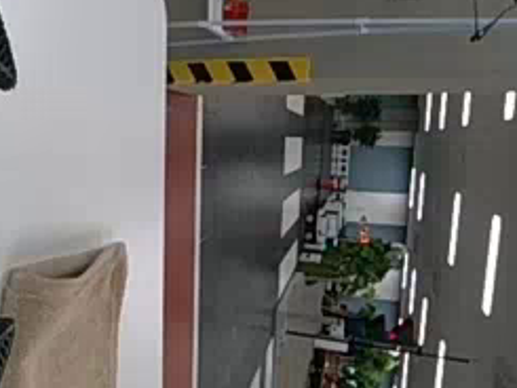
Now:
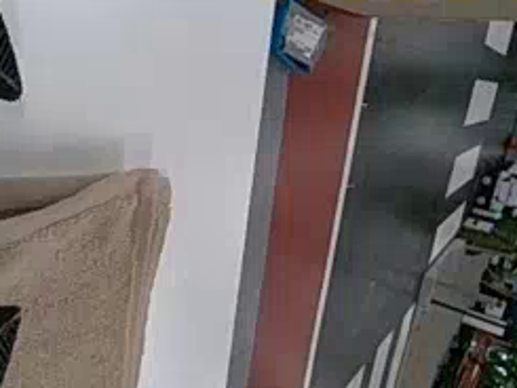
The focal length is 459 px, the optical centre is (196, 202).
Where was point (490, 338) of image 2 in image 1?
[338, 356]
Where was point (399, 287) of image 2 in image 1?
[258, 326]
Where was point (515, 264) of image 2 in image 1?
[344, 286]
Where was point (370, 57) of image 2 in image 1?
[202, 128]
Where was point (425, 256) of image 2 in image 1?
[273, 293]
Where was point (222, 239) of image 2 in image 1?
[151, 285]
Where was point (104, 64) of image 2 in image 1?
[89, 183]
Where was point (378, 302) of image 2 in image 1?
[243, 342]
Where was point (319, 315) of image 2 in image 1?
[195, 365]
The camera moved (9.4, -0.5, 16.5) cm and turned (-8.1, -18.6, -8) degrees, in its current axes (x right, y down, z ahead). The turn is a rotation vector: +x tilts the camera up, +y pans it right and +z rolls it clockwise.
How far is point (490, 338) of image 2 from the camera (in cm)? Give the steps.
Match in image 1: (338, 356)
Lens distortion: small
Without the rotation = (338, 356) rotated by (8.1, 18.6, 8) degrees = (492, 336)
Parallax in x = 492 - 490 = 2 px, too small to triangulate
Estimated depth ≈ 1059.9 cm
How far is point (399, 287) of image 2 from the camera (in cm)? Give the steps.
Match in image 1: (258, 326)
Lens distortion: small
Without the rotation = (258, 326) rotated by (8.1, 18.6, 8) degrees = (402, 285)
Parallax in x = 402 - 399 = 3 px, too small to triangulate
Estimated depth ≈ 504.3 cm
